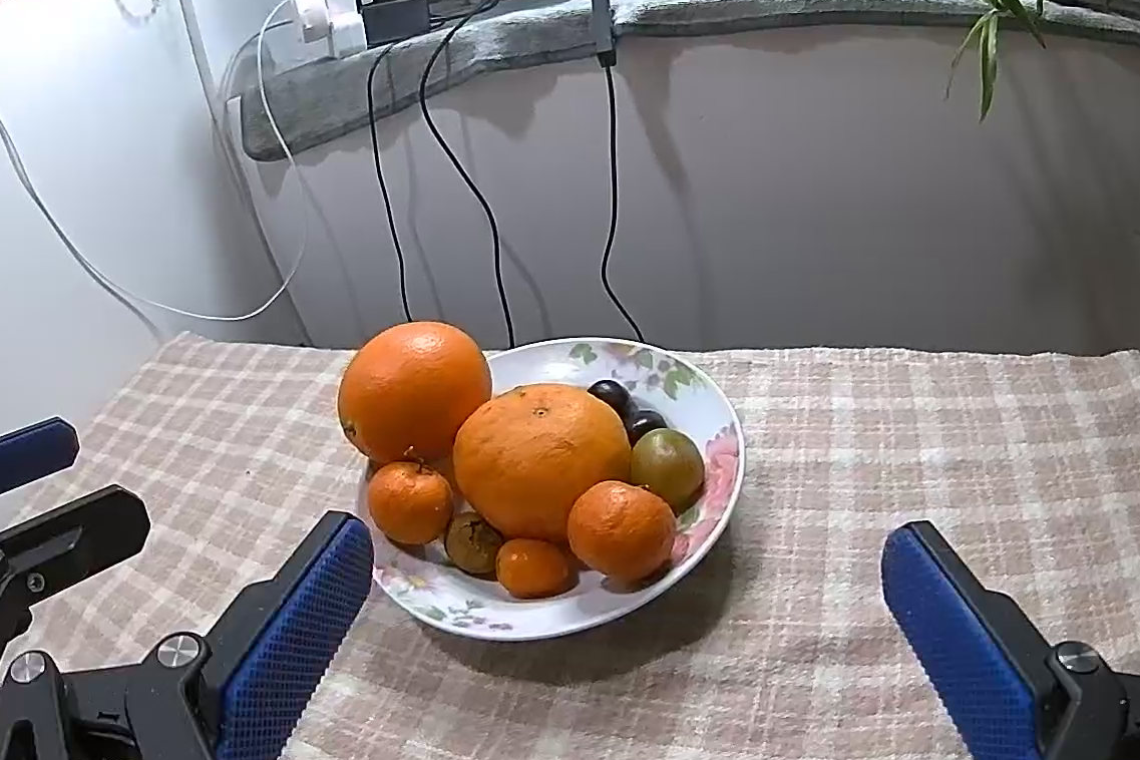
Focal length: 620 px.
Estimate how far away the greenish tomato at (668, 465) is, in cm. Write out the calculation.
Real size ≈ 3.4 cm
Endpoints: (637, 442), (702, 490)
Size in pixels = √((702 − 637)² + (490 − 442)²) = 81 px
Depth = focal length × real size ÷ size in pixels = 620 × 3.4 ÷ 81 = 26.0 cm
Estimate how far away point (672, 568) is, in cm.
21.5
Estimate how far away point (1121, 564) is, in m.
0.19
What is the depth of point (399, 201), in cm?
56.8
